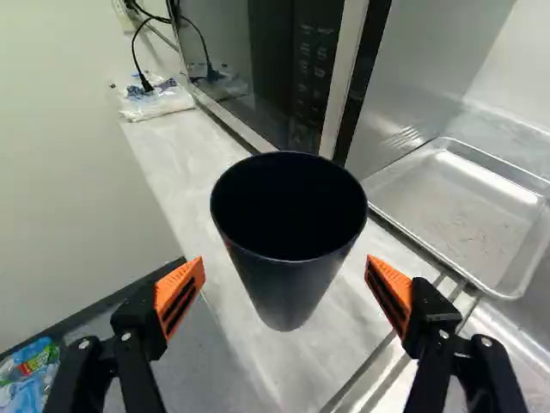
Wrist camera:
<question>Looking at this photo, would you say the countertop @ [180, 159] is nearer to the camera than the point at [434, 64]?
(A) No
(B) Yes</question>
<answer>A</answer>
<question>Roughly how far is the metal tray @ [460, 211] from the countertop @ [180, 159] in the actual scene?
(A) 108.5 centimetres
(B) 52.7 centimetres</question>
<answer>B</answer>
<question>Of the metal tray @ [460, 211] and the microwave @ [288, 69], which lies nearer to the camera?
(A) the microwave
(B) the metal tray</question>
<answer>A</answer>
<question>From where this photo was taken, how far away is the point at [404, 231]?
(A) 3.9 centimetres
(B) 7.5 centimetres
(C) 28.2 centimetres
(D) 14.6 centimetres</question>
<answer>C</answer>
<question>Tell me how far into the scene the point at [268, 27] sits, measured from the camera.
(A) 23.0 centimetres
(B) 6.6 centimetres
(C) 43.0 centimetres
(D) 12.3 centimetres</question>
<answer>A</answer>
